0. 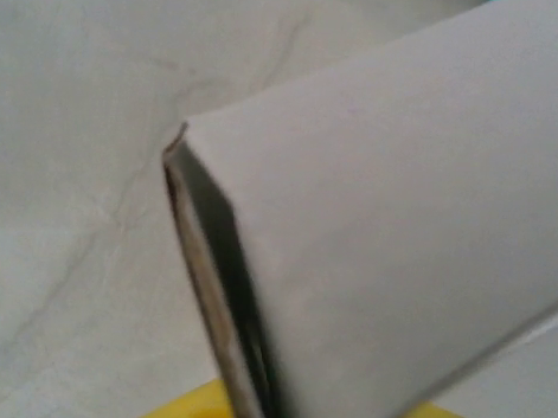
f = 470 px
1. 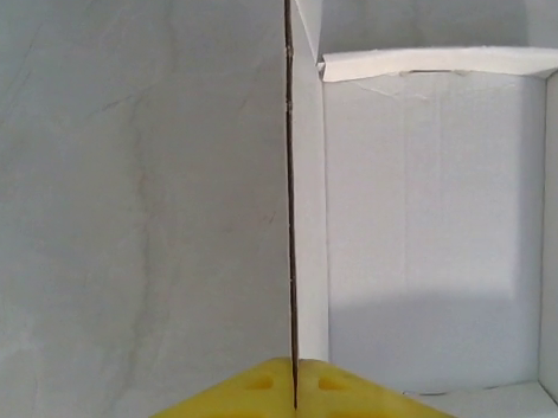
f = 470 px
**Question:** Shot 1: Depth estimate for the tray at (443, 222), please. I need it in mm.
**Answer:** roughly 271 mm

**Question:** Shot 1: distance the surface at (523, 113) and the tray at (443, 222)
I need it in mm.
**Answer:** roughly 78 mm

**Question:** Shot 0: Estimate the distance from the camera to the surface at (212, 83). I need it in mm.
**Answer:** roughly 199 mm

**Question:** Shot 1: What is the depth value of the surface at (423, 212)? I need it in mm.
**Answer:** roughly 271 mm

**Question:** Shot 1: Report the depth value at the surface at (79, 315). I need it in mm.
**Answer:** roughly 286 mm

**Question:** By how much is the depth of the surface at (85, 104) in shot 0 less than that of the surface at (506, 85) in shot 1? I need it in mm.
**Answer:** 78 mm

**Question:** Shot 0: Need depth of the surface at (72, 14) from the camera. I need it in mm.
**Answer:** roughly 186 mm

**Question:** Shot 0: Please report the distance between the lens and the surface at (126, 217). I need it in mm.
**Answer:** roughly 186 mm

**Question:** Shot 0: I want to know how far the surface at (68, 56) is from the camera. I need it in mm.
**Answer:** roughly 184 mm

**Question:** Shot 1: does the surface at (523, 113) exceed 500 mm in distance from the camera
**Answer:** no

